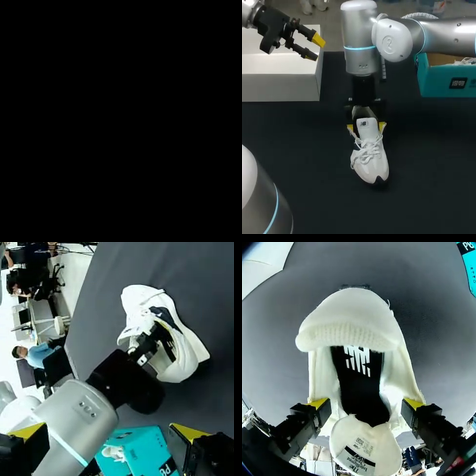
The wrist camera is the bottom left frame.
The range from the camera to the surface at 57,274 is 327.4 cm.
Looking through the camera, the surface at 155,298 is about 37.0 cm away.
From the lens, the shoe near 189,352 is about 31.0 cm away.
